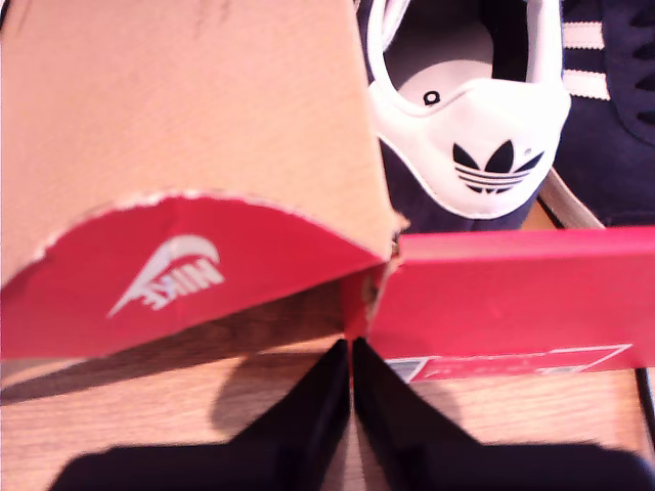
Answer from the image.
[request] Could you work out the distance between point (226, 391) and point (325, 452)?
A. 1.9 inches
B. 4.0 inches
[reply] B
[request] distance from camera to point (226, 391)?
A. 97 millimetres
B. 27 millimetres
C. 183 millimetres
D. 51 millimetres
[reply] C
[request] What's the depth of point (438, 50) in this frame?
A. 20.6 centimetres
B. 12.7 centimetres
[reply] A
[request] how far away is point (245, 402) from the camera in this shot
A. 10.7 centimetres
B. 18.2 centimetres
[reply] B
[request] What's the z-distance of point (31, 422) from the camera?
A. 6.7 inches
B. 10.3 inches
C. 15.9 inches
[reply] A
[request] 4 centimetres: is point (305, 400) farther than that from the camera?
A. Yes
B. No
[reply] A
